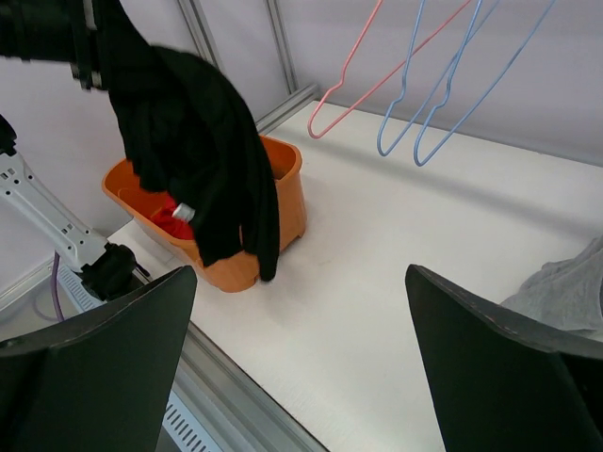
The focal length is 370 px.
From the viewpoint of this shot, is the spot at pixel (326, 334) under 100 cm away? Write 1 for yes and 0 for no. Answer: 1
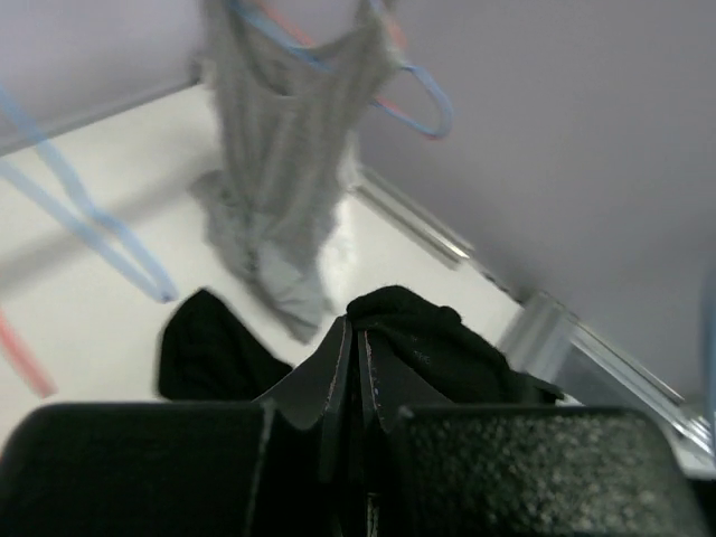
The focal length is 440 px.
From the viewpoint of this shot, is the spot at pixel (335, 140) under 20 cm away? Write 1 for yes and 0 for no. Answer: 0
